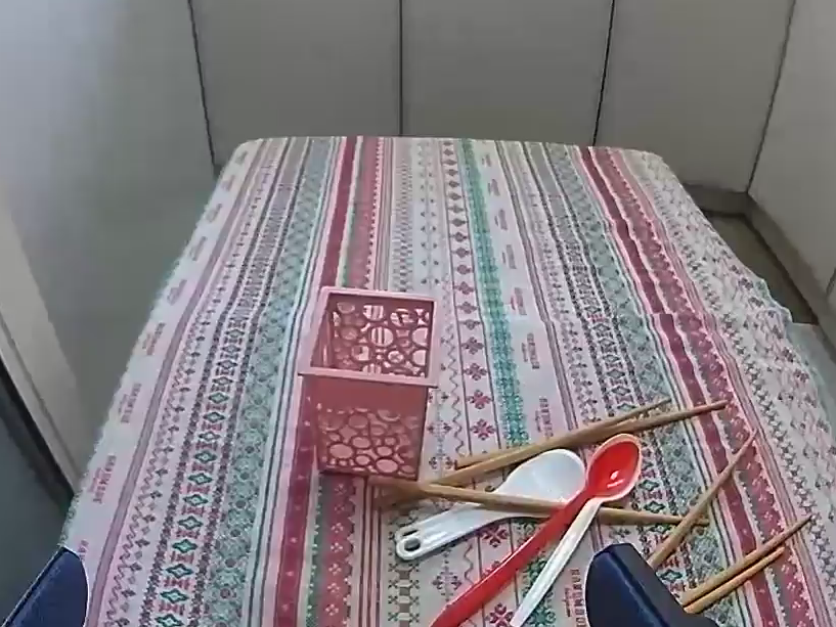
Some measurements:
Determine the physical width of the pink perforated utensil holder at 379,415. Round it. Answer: 0.07m
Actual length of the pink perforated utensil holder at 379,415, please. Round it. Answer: 0.12m
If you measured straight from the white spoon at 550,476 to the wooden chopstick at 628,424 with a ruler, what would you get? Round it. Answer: 0.09m
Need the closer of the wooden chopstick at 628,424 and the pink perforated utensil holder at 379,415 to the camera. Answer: The pink perforated utensil holder
